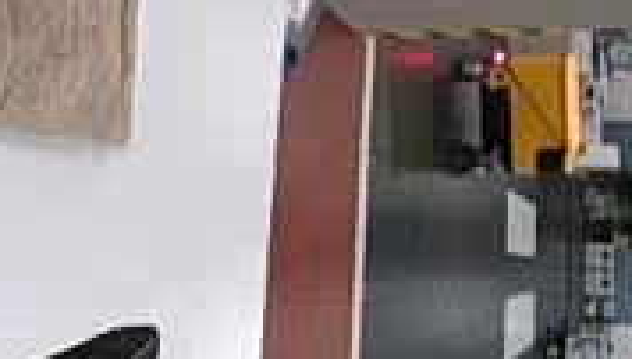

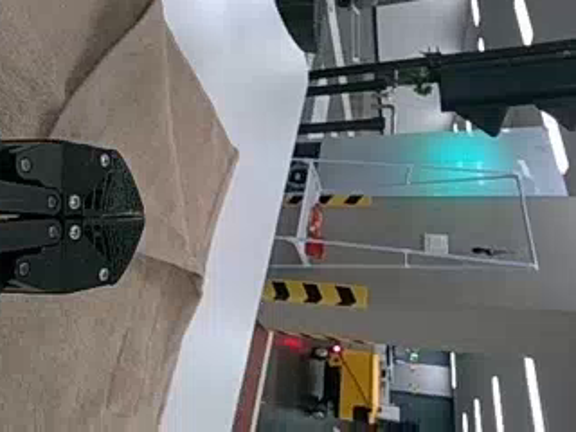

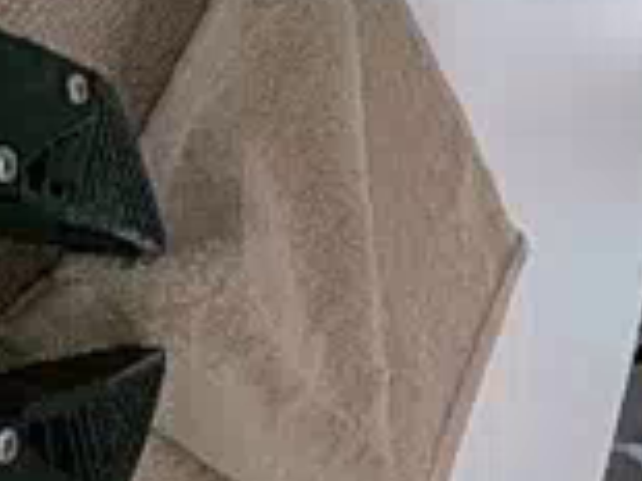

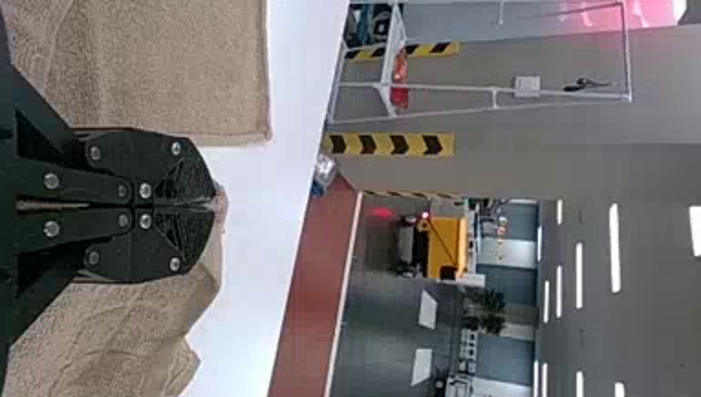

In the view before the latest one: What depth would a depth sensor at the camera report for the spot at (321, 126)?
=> About 0.26 metres from the camera.
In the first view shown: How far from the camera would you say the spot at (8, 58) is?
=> The spot at (8, 58) sits about 0.34 metres away.
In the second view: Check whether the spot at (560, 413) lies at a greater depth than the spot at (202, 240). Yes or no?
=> yes
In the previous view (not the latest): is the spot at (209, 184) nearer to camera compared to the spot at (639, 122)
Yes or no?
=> yes
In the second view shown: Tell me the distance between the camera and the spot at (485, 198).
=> The camera is 2.30 metres from the spot at (485, 198).
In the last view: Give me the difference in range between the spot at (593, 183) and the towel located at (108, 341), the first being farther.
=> 2.05 metres farther.
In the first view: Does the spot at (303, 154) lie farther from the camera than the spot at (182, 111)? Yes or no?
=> yes
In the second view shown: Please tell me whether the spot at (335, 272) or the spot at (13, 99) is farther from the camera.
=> The spot at (335, 272) is further.
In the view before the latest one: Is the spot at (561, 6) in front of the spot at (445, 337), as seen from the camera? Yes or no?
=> no
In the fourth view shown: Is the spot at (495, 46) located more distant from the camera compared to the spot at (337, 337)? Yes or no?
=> no
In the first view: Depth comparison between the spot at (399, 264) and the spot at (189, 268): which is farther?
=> The spot at (399, 264) is further.
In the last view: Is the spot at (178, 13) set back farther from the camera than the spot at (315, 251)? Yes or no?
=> no
